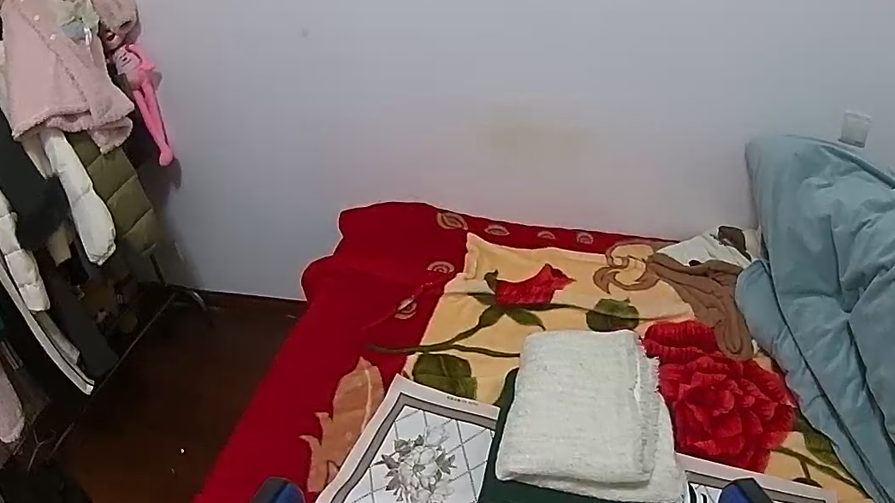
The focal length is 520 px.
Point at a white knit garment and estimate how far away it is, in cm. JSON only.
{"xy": [587, 428], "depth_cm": 77.9}
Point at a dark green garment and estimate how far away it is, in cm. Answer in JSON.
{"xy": [515, 500], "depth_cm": 71.1}
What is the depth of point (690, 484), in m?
0.772
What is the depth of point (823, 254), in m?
0.909
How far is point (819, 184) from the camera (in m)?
0.932
